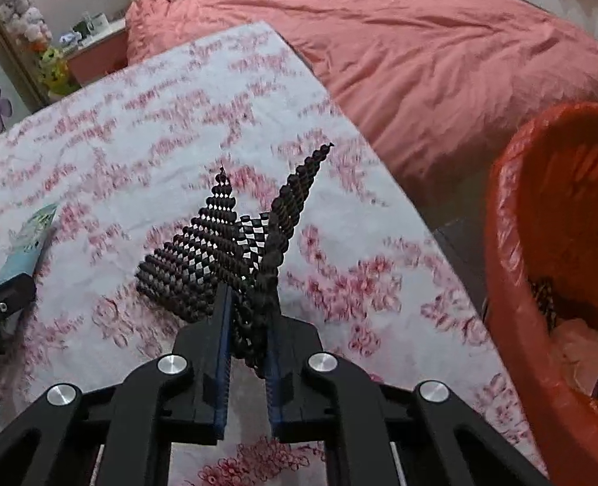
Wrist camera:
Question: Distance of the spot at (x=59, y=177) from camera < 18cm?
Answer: nope

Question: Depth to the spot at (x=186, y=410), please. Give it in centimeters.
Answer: The depth is 7cm.

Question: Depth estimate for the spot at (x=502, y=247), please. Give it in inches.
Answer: Roughly 6in from the viewpoint.

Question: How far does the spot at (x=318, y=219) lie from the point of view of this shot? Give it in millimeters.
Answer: I'd estimate 180mm.

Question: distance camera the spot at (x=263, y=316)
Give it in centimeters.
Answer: It's about 11cm away.

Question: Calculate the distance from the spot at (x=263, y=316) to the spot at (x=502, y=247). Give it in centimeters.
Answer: Estimated: 13cm.

